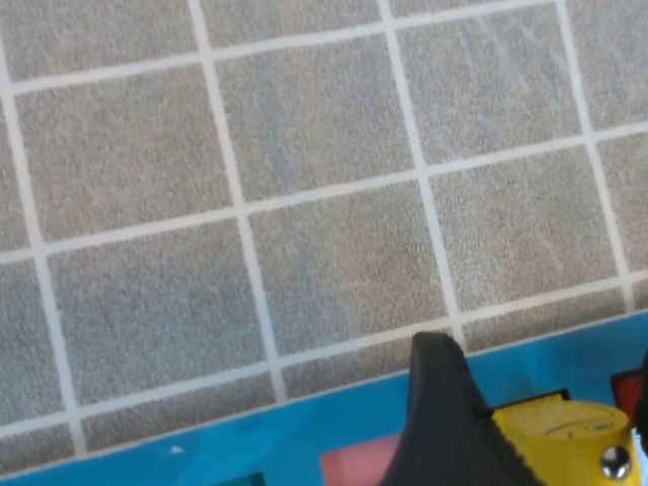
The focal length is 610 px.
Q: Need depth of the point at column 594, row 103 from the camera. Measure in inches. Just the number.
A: 7.0
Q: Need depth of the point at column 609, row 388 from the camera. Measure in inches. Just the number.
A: 6.3
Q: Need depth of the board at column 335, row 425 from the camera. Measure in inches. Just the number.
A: 5.9
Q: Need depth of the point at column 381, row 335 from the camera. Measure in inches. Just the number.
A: 6.5
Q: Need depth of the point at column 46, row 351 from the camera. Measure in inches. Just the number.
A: 6.1
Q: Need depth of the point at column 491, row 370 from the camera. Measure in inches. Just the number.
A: 6.1
